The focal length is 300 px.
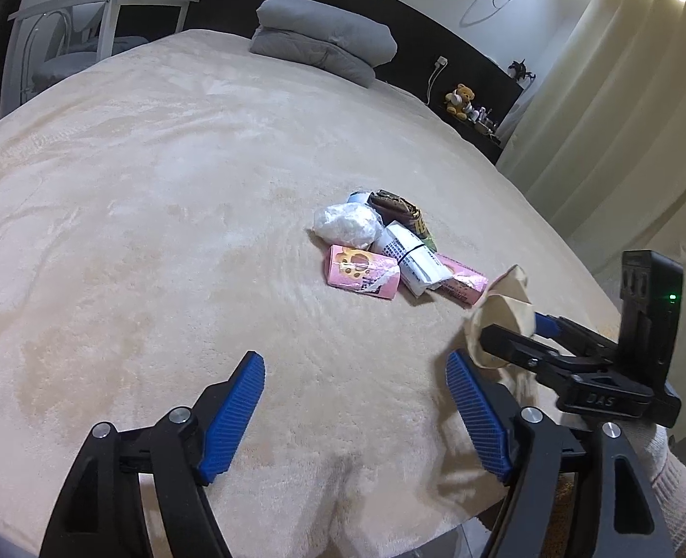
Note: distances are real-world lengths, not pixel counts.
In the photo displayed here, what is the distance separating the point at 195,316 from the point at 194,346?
0.02 m

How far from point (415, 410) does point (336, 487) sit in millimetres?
82

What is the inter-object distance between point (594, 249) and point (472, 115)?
1.31 m

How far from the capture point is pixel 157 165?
0.25 m

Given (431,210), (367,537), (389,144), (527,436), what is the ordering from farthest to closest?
(389,144), (431,210), (367,537), (527,436)

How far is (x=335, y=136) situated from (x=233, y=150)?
21.1 centimetres

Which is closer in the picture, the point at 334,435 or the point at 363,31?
the point at 334,435

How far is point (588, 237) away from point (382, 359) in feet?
5.18

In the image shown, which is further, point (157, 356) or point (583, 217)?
point (583, 217)

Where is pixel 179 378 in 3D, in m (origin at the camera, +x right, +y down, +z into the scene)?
(-0.090, 0.054, 0.142)

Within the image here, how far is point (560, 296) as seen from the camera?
462 mm

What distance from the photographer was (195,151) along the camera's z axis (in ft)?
0.96

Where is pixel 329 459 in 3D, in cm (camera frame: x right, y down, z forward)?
(-0.9, 10.9, 15.8)

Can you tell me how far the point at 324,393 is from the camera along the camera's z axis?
18.1 cm

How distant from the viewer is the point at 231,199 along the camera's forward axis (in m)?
0.27

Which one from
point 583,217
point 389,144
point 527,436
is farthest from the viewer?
point 583,217

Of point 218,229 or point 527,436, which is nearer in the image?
point 527,436

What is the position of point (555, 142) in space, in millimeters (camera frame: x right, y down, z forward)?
(1377, -904, 1456)

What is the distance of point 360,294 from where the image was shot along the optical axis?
255 millimetres

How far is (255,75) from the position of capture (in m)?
0.66

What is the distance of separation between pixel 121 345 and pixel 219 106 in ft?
1.37

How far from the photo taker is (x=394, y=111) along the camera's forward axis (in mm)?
962

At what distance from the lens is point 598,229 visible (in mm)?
1105
